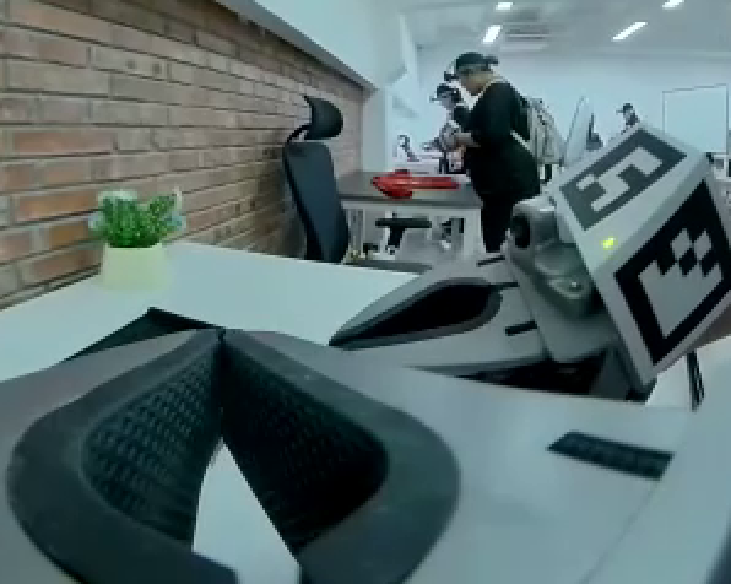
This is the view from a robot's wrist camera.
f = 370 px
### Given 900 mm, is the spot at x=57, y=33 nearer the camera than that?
Yes

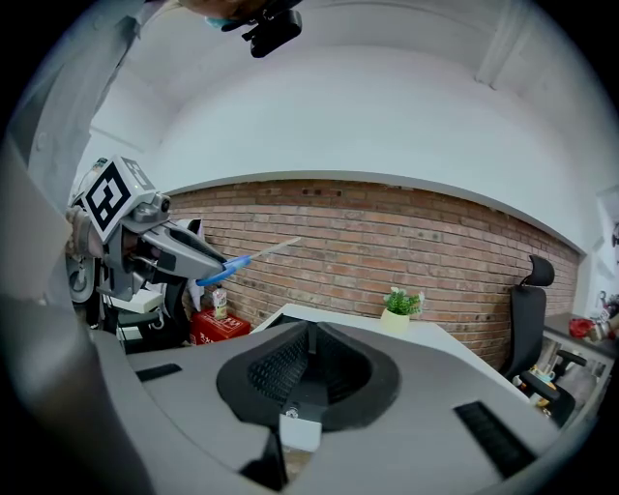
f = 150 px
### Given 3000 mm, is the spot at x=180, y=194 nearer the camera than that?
Yes

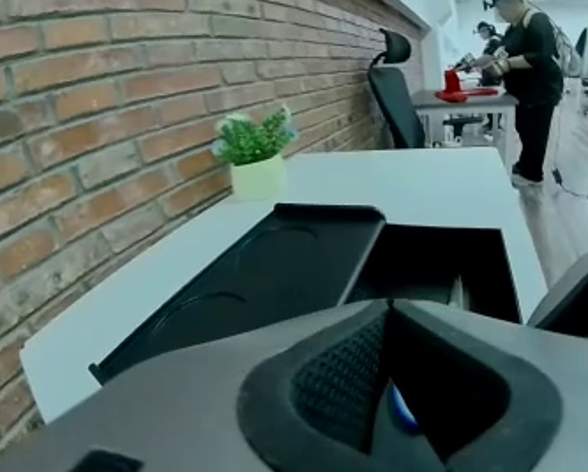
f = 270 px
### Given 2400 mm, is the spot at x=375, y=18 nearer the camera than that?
Yes

